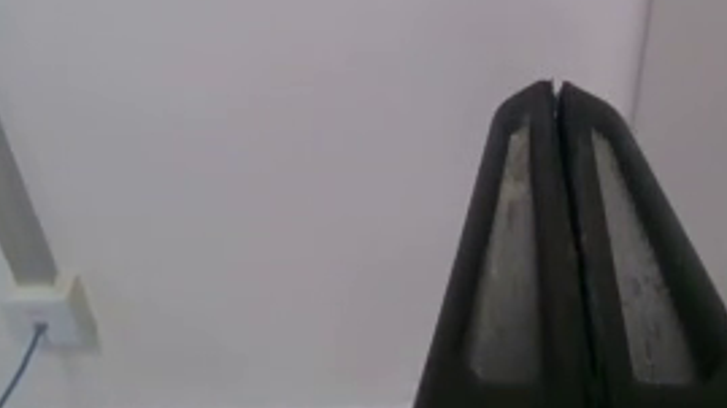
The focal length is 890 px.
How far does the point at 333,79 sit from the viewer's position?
0.629 metres

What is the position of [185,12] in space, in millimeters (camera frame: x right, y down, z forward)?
(-117, -128, 601)

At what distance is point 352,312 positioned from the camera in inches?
30.63

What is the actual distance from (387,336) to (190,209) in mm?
211

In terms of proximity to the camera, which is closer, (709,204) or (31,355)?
(709,204)

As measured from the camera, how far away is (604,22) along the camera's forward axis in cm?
59.1

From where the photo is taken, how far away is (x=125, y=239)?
2.396 feet

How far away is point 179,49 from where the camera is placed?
24.39 inches

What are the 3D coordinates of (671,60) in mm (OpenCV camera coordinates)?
(191, -89, 528)

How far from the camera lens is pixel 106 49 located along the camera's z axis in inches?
24.49

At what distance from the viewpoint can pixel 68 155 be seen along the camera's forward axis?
678 mm

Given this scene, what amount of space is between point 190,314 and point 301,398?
0.143 metres

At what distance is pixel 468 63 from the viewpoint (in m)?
0.617

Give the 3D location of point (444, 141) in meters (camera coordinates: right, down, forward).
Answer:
(0.061, -0.047, 0.660)

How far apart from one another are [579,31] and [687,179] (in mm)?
145

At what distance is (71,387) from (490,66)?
1.626ft

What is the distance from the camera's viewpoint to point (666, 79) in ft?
1.788

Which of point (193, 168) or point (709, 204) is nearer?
point (709, 204)

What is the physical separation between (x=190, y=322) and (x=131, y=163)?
0.567 ft

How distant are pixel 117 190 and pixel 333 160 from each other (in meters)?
0.166

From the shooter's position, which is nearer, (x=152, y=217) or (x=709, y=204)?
(x=709, y=204)
